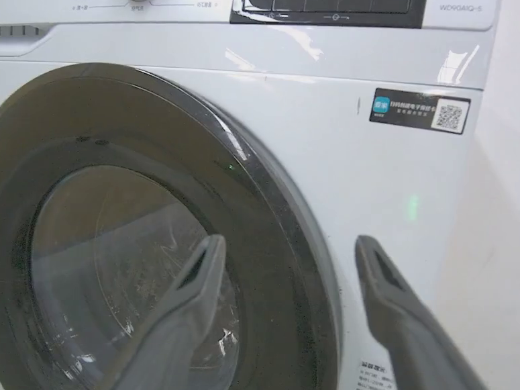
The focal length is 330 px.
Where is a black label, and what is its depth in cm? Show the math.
Location: (421, 111)
Opposite edges: (373, 103), (466, 117)
Apparent size = √((466 − 373)² + (117 − 103)²) = 94 px
Real size ≈ 6.5 cm
Depth = focal length × real size ÷ apparent size = 330 × 6.5 ÷ 94 = 22.8 cm
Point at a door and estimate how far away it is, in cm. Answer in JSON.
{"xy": [111, 257], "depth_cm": 42.4}
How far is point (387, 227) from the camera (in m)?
0.26
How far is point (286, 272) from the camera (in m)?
0.26
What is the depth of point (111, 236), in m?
0.41
